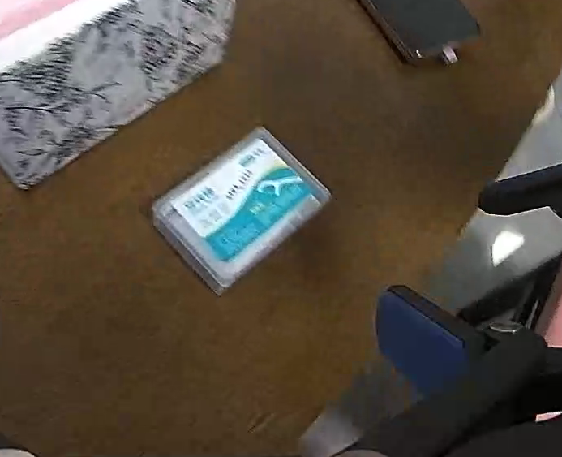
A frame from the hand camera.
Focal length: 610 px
What's the camera-distance offset of the surface at x=107, y=43 beyond the surface at x=559, y=383? Answer in meters. Format: JSON
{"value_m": 0.175}

What's the camera-distance offset of the surface at x=336, y=79 beyond the surface at x=292, y=346? Answer in meters. Format: JSON
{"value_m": 0.081}

What's the camera depth reading for the surface at x=92, y=105? Answer in meters. Format: JSON
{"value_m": 0.296}

What depth would a depth sensor at the camera report for the surface at x=100, y=117? Answer in meters. Format: JSON
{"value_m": 0.312}

How far is the surface at x=100, y=117 located from the surface at x=292, y=346? Answer in meters. Format: JSON
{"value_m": 0.159}

Guess how far the surface at x=210, y=4 is from the lens. Answer in meters. Format: JSON
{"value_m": 0.310}

